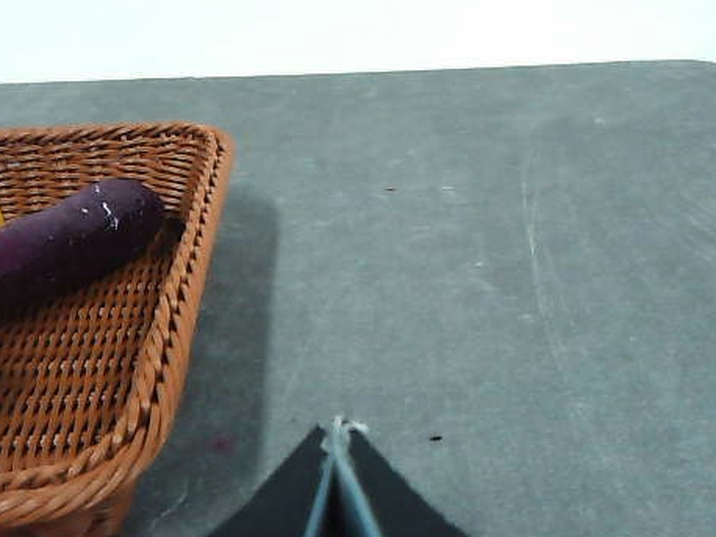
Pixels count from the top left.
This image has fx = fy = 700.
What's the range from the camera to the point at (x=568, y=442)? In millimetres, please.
Roughly 288 millimetres.
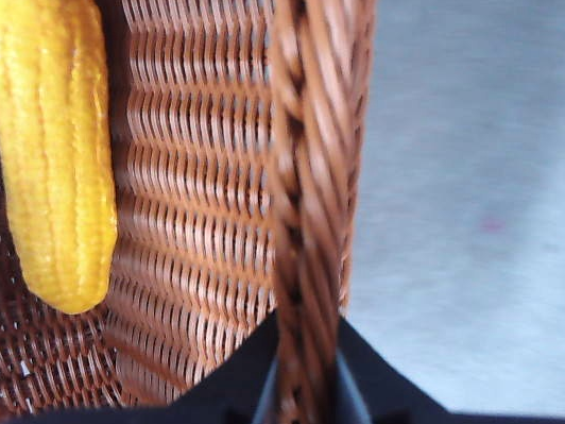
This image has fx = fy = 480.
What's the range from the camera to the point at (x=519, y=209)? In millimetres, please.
Roughly 297 millimetres.
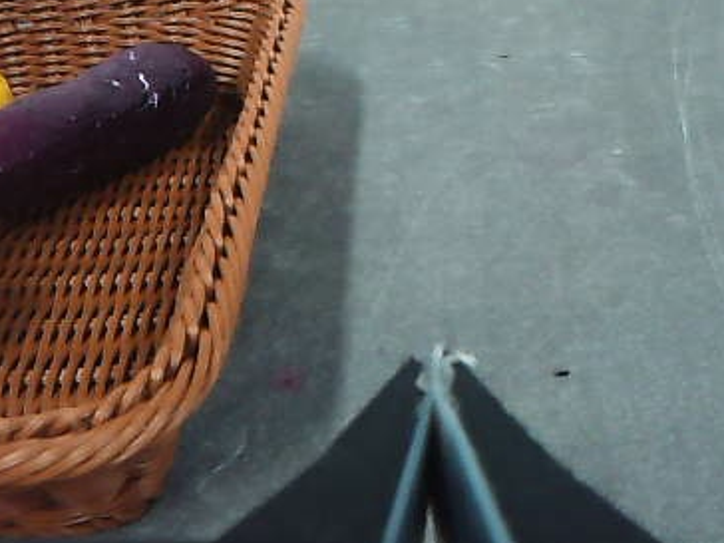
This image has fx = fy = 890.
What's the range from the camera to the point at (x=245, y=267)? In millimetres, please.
Roughly 255 millimetres.
